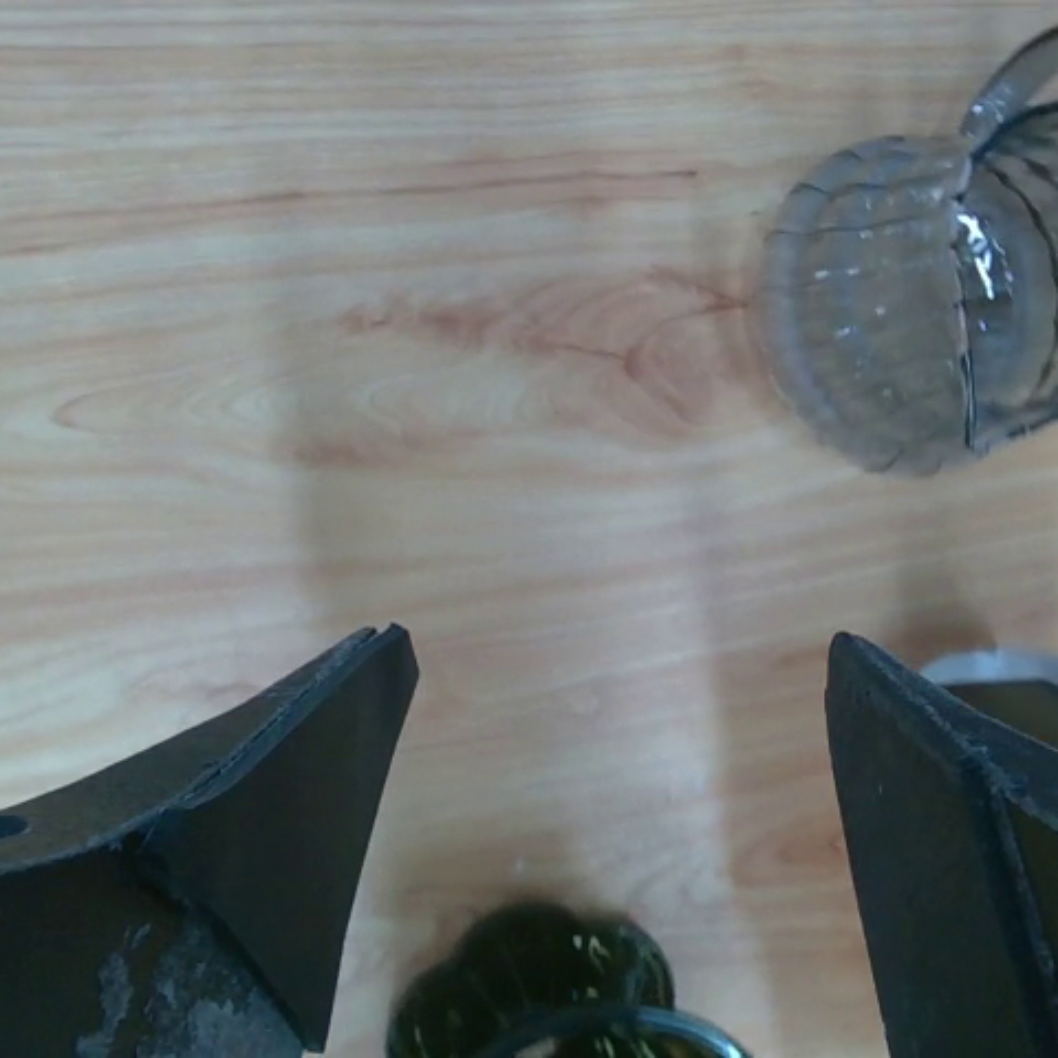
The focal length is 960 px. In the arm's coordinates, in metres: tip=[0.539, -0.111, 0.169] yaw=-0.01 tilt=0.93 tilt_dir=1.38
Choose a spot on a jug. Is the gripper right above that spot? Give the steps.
Jug: at (979, 254)
Spot straight below the gripper: (488, 599)
Gap right in the picture ≈ 0.137 m
Gap up in the picture ≈ 0.105 m
Picture right, in the arm's axes = (cos(yaw), sin(yaw)) = (cos(-0.01), sin(-0.01)) = (1.000, -0.010)
Picture up, in the arm's axes = (-sin(yaw), cos(yaw)) = (0.010, 1.000)
Move = gap right × picture right + gap up × picture up = 0.137 × (1.000, -0.010) + 0.105 × (0.010, 1.000) = (0.138, 0.104) m
Goal = tip + move = (0.539, -0.111) + (0.138, 0.104) = (0.677, -0.007) m
Length of the move = √(0.138² + 0.104²) = 0.173 m
Lined up (within 0.02 m)? 0.173 ≥ 0.02, so no
